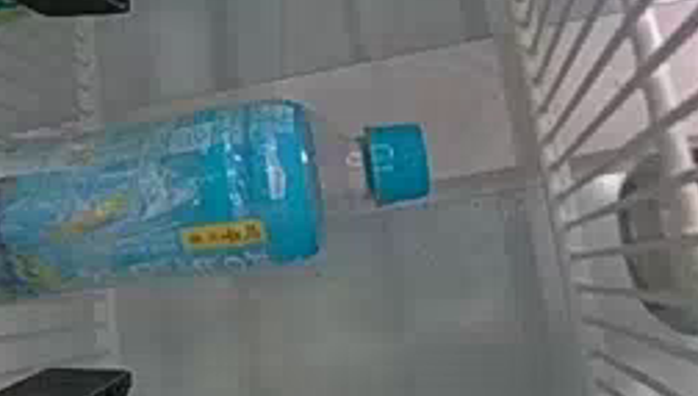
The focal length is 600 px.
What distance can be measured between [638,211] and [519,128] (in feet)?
0.492

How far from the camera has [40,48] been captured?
0.403 m

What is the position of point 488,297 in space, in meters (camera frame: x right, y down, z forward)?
(0.086, 0.061, 0.371)

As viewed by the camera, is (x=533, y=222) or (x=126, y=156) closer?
(x=126, y=156)

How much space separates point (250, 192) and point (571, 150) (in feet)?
0.534

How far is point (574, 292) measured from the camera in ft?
1.096

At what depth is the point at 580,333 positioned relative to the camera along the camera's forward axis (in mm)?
338

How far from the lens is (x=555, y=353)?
36.1 centimetres

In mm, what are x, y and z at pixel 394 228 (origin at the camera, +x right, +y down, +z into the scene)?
(29, 19, 386)

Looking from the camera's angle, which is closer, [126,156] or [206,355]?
[126,156]

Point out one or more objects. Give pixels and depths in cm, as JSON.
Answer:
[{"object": "blue bottle", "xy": [222, 200], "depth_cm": 20.8}]

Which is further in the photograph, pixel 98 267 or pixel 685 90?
pixel 685 90

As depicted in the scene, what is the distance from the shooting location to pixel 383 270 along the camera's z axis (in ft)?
1.256

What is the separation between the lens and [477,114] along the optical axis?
0.369 meters

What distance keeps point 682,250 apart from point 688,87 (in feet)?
0.717

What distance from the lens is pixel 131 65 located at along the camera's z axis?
416 millimetres

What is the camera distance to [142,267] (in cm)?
22.0
